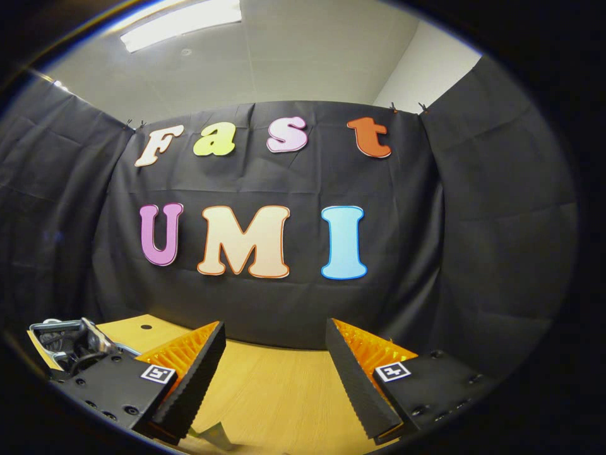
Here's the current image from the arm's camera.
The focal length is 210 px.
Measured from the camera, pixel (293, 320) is 0.680 m away.
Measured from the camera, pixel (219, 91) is 1.812 m away.
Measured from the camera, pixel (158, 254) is 0.702 m away.
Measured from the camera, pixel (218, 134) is 0.859 m away.
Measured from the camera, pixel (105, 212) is 0.749 m away.
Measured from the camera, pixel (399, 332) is 0.672 m away.
